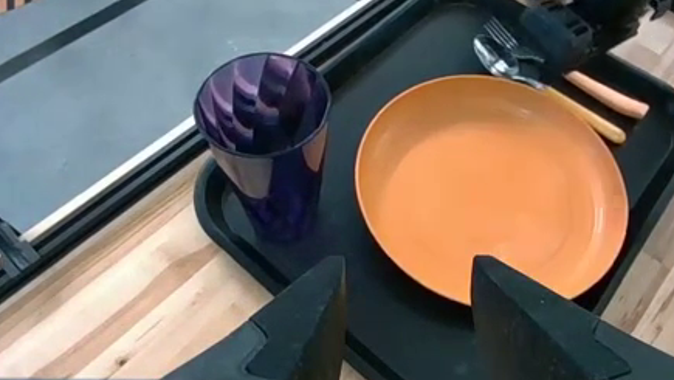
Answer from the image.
Would you say the point at [213, 262] sits under 320 millimetres away from the camera?
=> no
Tell me the distance between the camera and the point at [298, 301]. [mm]
=> 81 millimetres or so.
Need depth of the point at [597, 183] from the camera. [mm]
=> About 468 millimetres from the camera.
Between the point at [0, 16] and the point at [25, 362], which is at greater depth?
=> The point at [0, 16] sits farther back.
At what distance from the camera does the point at [157, 211] appear, in mm?
=> Around 476 millimetres.
Depth reading at the point at [231, 36], in mm?
=> Depth: 1898 millimetres.
